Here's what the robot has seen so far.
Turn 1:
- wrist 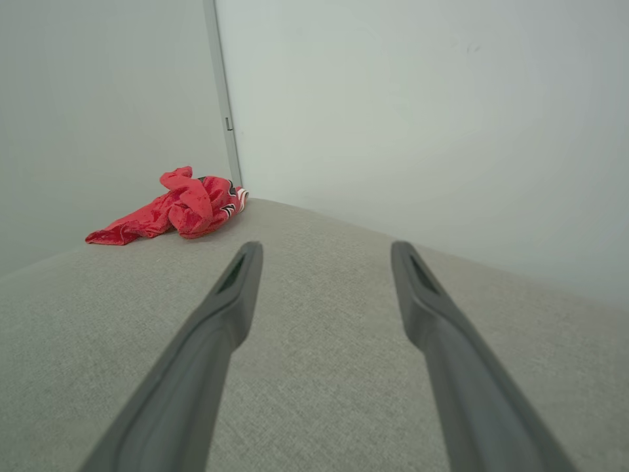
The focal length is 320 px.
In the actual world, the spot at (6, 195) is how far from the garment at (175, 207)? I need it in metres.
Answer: 0.429m
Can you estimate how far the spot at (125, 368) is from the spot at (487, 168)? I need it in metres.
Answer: 0.532m
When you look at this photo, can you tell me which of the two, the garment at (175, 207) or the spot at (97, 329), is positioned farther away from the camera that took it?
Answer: the garment at (175, 207)
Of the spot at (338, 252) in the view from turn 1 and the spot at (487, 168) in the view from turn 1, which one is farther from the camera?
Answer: the spot at (487, 168) in the view from turn 1
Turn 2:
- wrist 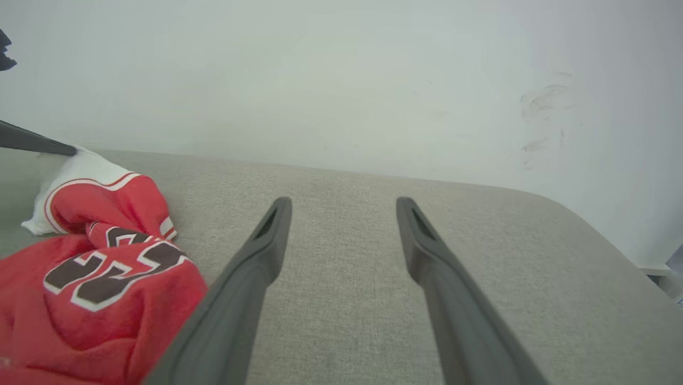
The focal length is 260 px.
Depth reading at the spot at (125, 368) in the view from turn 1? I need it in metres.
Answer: 0.252m
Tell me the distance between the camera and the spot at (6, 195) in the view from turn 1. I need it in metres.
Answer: 0.599m
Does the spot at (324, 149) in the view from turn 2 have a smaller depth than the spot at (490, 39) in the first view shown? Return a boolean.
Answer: false
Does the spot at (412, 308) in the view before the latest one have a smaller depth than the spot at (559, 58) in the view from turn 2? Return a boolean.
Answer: true
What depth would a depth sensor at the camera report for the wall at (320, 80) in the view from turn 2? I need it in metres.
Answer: 0.513m
